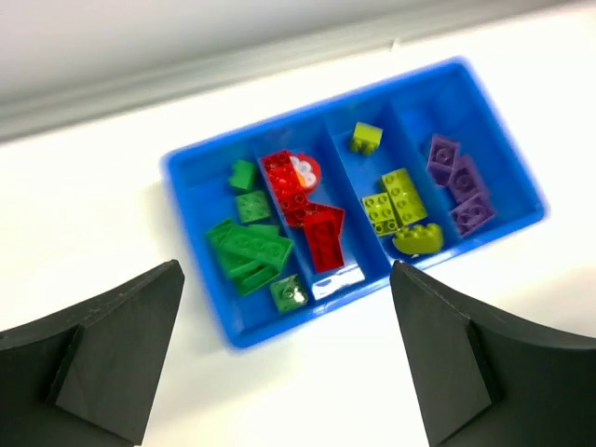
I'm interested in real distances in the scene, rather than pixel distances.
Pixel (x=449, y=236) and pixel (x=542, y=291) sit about 154 mm from each other.
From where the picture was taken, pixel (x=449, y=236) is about 392 mm away.
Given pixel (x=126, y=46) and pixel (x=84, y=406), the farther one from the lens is pixel (x=126, y=46).
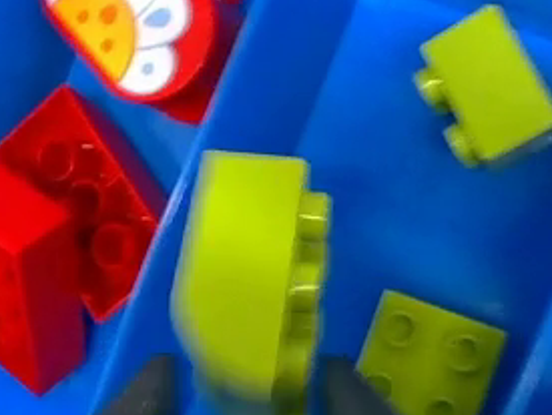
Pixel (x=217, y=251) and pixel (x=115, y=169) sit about 85 mm from each other.
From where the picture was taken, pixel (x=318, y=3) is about 205 mm away.
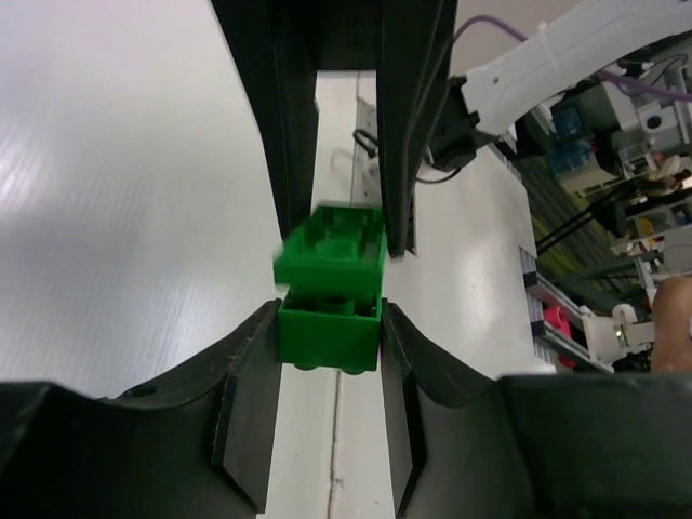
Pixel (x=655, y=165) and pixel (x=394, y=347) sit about 5420 mm from each other.
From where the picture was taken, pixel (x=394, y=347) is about 104 mm away.
